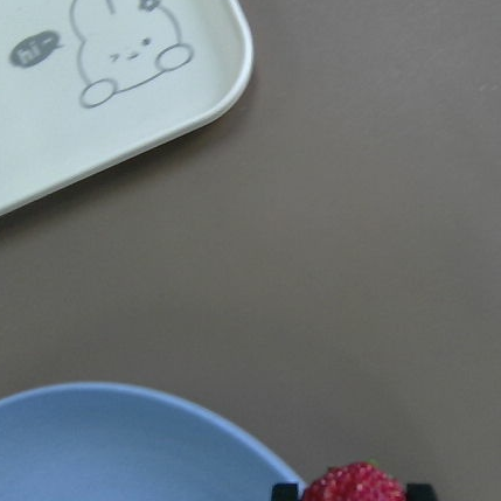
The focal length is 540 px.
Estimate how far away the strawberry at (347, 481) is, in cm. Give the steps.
True size ≈ 2.3 cm
Opposite edges: (313, 481), (397, 481)
Apparent size = 397 - 313 = 84 px
Distance from the camera = focal length · true size / apparent size = 540 · 2.3 / 84 = 14.8 cm
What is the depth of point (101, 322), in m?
0.24
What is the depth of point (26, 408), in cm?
20.8
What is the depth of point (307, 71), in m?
0.24
